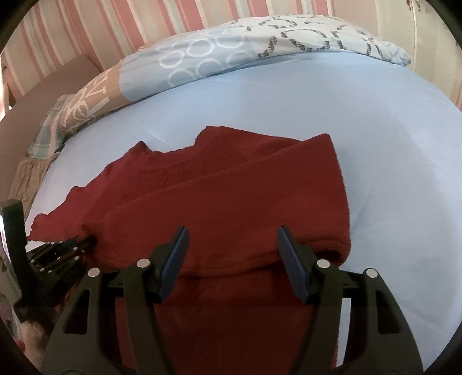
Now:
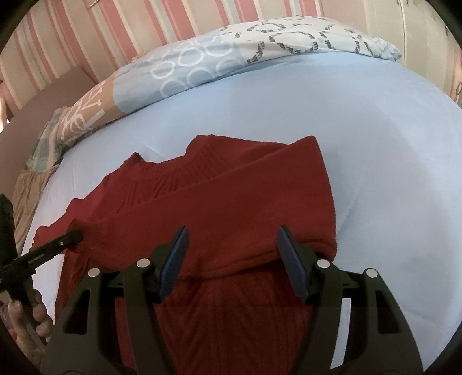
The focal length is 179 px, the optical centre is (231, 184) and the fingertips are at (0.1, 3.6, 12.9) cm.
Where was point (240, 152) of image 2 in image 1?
[252, 145]
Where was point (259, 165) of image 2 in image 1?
[273, 159]
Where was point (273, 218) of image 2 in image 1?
[285, 215]
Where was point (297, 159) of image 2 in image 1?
[311, 156]
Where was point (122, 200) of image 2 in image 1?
[126, 191]
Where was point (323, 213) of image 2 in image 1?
[337, 212]
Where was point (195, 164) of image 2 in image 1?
[204, 155]
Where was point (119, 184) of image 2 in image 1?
[122, 173]
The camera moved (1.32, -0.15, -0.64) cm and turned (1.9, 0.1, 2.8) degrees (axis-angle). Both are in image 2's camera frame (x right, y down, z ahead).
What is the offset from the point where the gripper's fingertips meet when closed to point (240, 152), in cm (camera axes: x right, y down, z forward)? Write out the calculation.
Same point in image 1: (252, 145)
Lens distortion: small
Without the rotation = (252, 145) rotated by (-1.9, -0.1, -2.8) degrees = (250, 150)
Parallax in x = 250 - 240 = 10 px
Pixels from centre = 250 - 231 = 19 px
Depth = (focal length · move right - pixels from centre · move ahead) / parallax = (179 · 1.32 - 19 · (-0.64)) / 10 = (236.28 - (-12.16)) / 10 = 248.44 / 10 = 24.8 cm
Right of the camera = (x - centre x) · depth / focal length = (240 - 231) · 24.8 / 179 = 1.2 cm
Down from the camera = (y - centre y) · depth / focal length = (152 - 184) · 24.8 / 179 = -4.4 cm
From the fingertips = (right, down, depth) - fingertips = (1.2, -4.4, 24.8) - (0.1, 3.6, 12.9) = (1.1, -8.0, 11.9) cm
Between the fingers? no
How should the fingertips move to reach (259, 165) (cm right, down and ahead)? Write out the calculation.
Same point in image 1: (273, 159)
Lens distortion: too large to triangulate
Depth ≈ 19.8 cm
Right of the camera = (x - centre x) · depth / focal length = (259 - 231) · 19.8 / 179 = 3.1 cm
Down from the camera = (y - centre y) · depth / focal length = (165 - 184) · 19.8 / 179 = -2.1 cm
From the fingertips = (right, down, depth) - fingertips = (3.1, -2.1, 19.8) - (0.1, 3.6, 12.9) = (3.0, -5.7, 6.9) cm
Between the fingers? no
